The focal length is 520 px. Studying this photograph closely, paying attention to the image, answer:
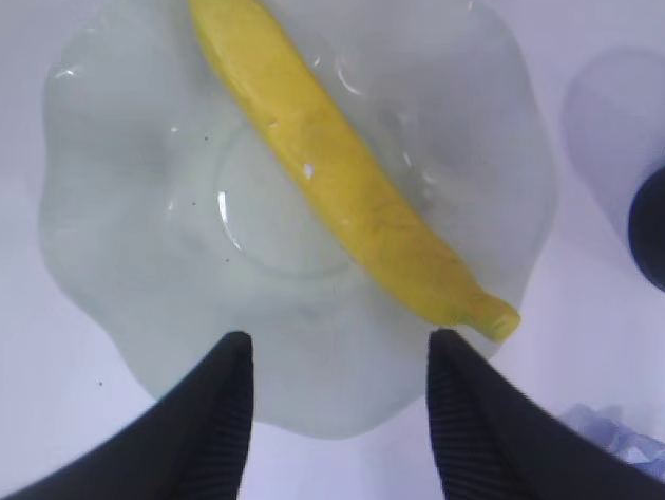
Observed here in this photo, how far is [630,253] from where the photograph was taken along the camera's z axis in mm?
295

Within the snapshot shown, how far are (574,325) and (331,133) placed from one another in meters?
0.175

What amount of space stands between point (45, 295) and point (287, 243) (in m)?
0.122

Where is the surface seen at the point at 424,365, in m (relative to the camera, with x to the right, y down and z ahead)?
(0.050, 0.062, 0.284)

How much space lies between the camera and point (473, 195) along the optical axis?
28.4 cm

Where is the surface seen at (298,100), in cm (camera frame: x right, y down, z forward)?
(-1.5, -6.6, 22.8)

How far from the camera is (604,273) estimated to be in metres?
0.294

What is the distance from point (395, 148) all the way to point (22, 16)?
19.8 centimetres

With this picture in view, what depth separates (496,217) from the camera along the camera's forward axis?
28.6 cm

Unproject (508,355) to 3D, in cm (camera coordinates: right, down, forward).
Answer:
(9.7, 5.8, 28.9)

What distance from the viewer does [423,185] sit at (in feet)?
0.908

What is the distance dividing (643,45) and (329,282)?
0.731ft

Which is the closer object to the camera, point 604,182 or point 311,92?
point 311,92

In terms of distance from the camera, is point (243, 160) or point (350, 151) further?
point (243, 160)

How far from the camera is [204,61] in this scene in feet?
0.843

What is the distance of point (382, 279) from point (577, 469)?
170mm

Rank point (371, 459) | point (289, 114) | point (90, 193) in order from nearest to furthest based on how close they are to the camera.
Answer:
point (289, 114), point (90, 193), point (371, 459)

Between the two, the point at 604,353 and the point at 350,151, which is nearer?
the point at 350,151

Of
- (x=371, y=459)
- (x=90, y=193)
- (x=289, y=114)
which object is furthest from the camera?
(x=371, y=459)

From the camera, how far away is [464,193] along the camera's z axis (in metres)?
0.283

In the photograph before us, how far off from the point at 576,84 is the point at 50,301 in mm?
303

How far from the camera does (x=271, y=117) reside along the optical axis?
0.229 metres

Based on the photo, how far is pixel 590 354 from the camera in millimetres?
295
